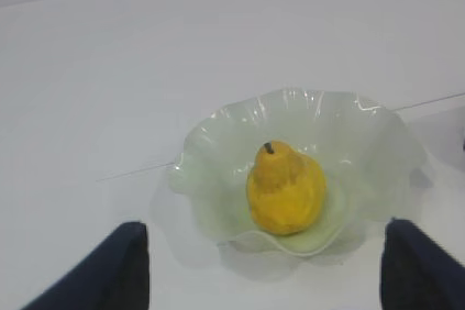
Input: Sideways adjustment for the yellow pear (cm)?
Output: Right: 2.2 cm
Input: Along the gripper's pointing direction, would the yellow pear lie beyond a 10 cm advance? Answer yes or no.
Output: Yes
